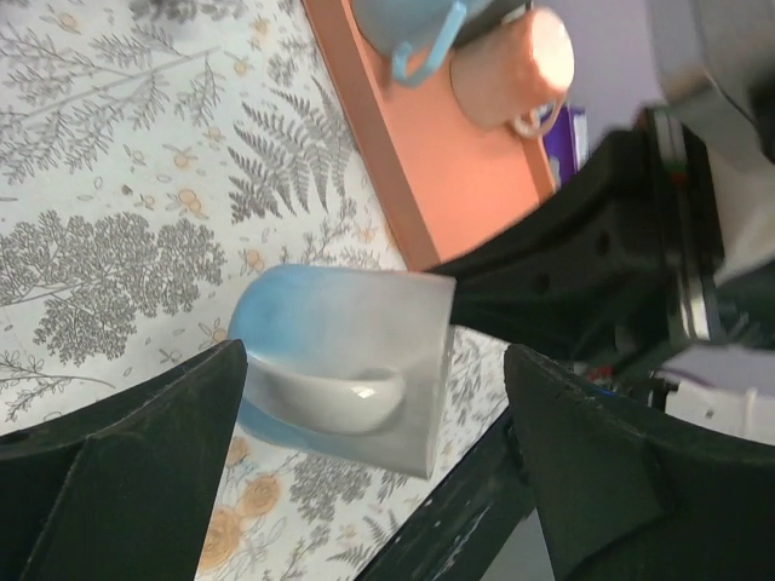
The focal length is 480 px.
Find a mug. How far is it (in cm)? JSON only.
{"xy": [512, 72], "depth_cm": 42.7}
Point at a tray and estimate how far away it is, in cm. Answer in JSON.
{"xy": [453, 182], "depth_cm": 47.1}
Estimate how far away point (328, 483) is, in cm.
37.5
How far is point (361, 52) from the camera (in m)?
0.37
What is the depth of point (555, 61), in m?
0.43
